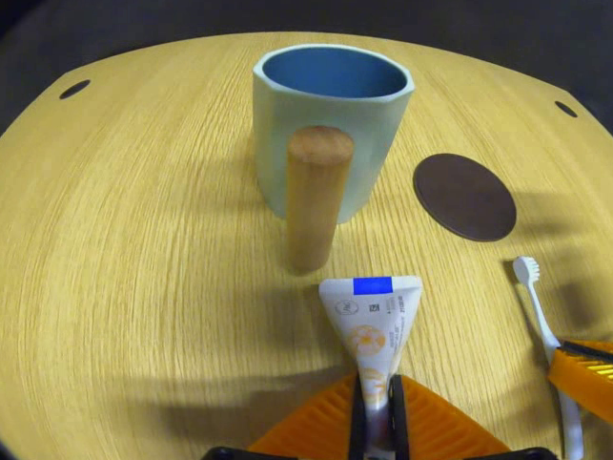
- Need depth of the white toothpaste tube at 371,322 from the camera. Answer in centimeters. Roughly is fine. Write numbers in words.
- fourteen centimetres
- Could you estimate how far the toothbrush at 541,327 is from the camera? Answer in centimeters. Roughly is fine. Write numbers in words.
- fifteen centimetres
- Which is closer: the spot at 387,361, the coaster at 463,196?
- the spot at 387,361
